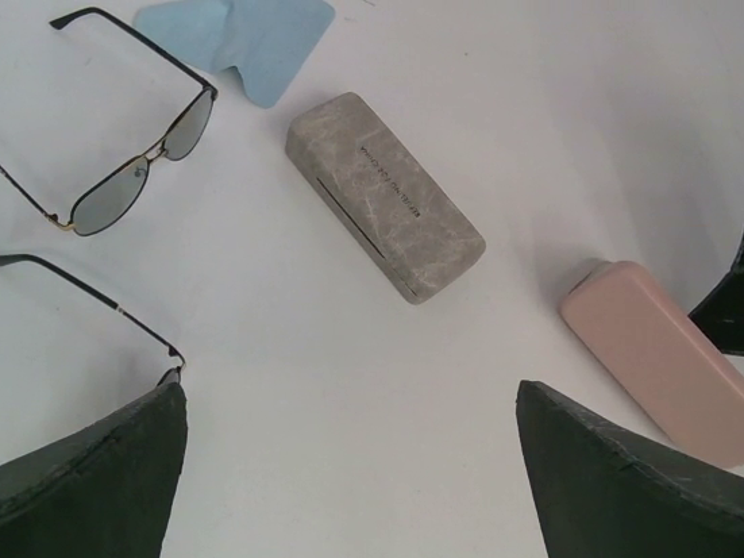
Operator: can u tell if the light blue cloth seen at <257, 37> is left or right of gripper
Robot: Going by the photo, left.
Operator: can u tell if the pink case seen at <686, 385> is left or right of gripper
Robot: Going by the photo, right.
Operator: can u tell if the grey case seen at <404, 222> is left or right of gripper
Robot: Going by the photo, right.
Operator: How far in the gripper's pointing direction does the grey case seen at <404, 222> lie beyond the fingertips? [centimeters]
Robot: Roughly 23.4 cm.
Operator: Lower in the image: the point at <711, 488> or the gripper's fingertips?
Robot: The point at <711, 488> is lower in the image.
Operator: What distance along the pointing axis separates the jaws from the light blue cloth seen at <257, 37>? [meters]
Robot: 0.401 m or so.
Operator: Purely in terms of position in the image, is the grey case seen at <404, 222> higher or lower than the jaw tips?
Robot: The grey case seen at <404, 222> is higher in the image.
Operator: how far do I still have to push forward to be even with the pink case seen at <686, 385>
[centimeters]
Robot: Roughly 13.6 cm ahead of the tips.
